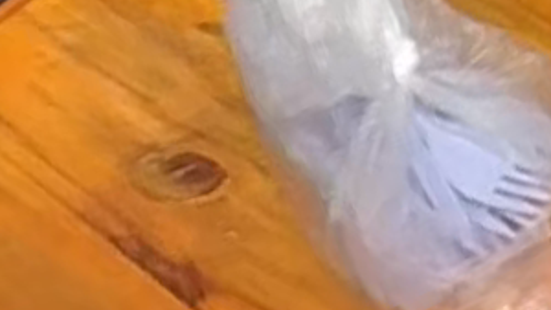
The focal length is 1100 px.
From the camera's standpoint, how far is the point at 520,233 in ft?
1.348

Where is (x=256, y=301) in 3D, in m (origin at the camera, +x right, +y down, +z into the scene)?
(-0.008, 0.059, 0.439)

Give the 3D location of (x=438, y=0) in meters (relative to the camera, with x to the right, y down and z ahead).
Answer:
(0.070, -0.066, 0.468)

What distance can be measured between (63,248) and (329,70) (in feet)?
0.442

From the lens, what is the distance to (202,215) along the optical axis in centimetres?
46.0

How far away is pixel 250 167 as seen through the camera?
47.0 cm

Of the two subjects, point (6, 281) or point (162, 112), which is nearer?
point (6, 281)

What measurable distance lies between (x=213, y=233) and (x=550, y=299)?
13.8cm

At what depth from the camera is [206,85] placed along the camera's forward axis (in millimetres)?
497

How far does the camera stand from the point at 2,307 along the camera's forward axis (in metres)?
0.437

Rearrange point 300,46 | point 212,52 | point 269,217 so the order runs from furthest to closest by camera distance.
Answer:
point 212,52 > point 269,217 > point 300,46

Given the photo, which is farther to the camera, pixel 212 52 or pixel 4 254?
pixel 212 52

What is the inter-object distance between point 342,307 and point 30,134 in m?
0.159

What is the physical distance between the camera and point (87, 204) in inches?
18.23

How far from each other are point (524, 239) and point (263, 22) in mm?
128

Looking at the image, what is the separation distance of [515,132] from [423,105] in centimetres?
3.8

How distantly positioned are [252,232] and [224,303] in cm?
3.3

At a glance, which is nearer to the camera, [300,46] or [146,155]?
[300,46]

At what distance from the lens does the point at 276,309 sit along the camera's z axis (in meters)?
0.438

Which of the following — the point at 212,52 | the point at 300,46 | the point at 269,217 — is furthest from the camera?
the point at 212,52

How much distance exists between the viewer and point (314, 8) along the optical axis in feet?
1.350

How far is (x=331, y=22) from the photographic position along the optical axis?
0.413m

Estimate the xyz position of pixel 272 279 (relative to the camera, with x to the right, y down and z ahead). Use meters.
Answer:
(-0.001, 0.050, 0.443)
